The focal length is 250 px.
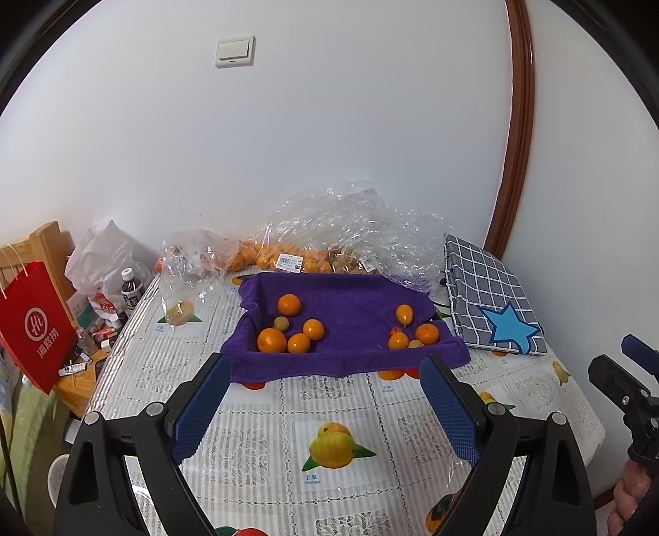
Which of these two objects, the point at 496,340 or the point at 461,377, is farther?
the point at 496,340

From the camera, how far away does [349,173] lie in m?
0.576

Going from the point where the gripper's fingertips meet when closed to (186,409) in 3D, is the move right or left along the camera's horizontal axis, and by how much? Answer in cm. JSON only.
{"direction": "left", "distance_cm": 4.7}

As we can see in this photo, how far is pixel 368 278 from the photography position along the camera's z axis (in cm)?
51.4

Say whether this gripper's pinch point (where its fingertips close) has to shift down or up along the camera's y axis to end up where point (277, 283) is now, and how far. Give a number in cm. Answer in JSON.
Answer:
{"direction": "up", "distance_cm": 4.1}

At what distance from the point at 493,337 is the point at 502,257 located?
0.442 m

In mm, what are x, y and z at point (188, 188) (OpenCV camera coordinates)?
(-343, -247, 535)

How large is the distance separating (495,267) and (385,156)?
40.5 centimetres

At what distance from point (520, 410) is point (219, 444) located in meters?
0.446

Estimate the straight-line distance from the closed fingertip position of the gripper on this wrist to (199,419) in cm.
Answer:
7.3

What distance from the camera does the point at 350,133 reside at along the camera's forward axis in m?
0.521

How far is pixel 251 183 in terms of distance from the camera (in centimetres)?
55.8

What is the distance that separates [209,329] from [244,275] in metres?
0.182

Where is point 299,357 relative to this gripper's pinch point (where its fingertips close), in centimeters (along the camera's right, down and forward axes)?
(-3.4, 6.0, 19.9)

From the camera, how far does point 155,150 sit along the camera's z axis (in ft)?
1.510

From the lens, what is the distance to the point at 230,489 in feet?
0.634

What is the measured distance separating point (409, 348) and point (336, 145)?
0.473m

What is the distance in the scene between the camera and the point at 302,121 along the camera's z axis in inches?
19.37

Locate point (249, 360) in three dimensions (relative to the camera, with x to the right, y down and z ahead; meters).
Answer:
(-0.103, 0.100, 0.321)

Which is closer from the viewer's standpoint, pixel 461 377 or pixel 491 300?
pixel 461 377

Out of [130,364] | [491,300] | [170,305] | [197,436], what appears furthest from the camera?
[491,300]

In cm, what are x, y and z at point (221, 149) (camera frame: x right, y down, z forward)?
(-24.5, -32.4, 50.0)

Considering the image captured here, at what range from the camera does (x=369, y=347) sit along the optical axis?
15.60 inches

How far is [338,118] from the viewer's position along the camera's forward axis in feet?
1.637

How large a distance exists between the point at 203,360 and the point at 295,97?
0.566 m

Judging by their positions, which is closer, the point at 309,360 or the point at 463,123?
the point at 309,360

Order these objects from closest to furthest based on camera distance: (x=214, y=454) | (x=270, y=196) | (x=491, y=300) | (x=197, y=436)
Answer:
(x=197, y=436) → (x=214, y=454) → (x=491, y=300) → (x=270, y=196)
